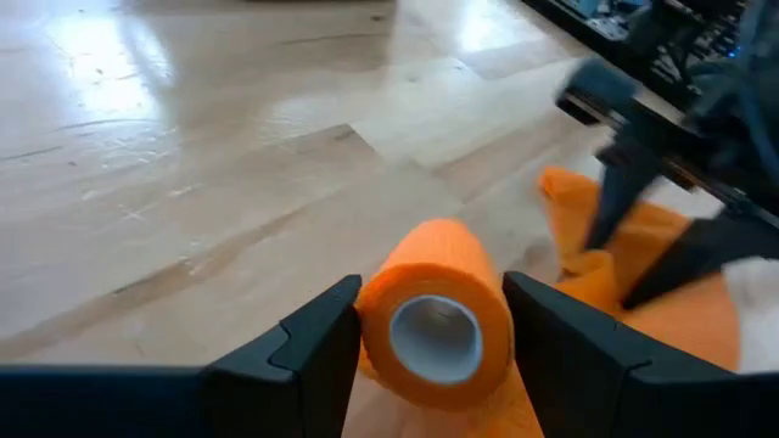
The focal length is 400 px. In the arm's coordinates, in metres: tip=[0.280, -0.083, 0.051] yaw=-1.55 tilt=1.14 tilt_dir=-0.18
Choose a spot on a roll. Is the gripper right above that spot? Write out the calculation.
Roll: at (433, 319)
Spot straight below the gripper: (355, 374)
Error right in the image ≈ -0.005 m (measured parallel to the ground, though from here the point appears right of the landing spot)
Error up in the image ≈ -0.014 m (measured parallel to the ground, though from here the point appears above the landing spot)
Image right, in the arm's axes = (cos(yaw), sin(yaw)) = (cos(-1.55), sin(-1.55)) = (0.021, -1.000)
Image up, in the arm's axes = (-sin(yaw), cos(yaw)) = (1.000, 0.021)
Move = error right × image right + error up × image up = -0.005 × (0.021, -1.000) + (-0.014) × (1.000, 0.021) = (-0.014, 0.005) m
Target = tip + move = (0.280, -0.083) + (-0.014, 0.005) = (0.266, -0.078) m
Distance to move = √((-0.014)² + 0.005²) = 0.015 m
Lined up (within 0.02 m)? 0.015 < 0.02, so yes
